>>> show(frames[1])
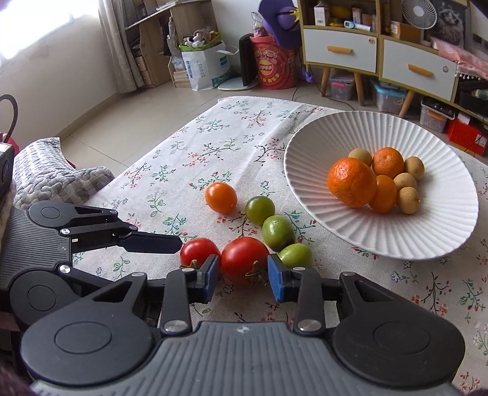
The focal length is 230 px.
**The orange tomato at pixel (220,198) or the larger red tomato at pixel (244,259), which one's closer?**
The larger red tomato

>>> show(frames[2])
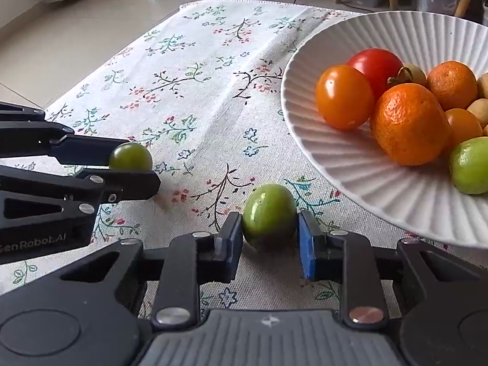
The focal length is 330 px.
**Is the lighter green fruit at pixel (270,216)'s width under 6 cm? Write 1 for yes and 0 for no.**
1

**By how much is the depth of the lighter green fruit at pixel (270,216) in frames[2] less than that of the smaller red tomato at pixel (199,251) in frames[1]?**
3.1 cm

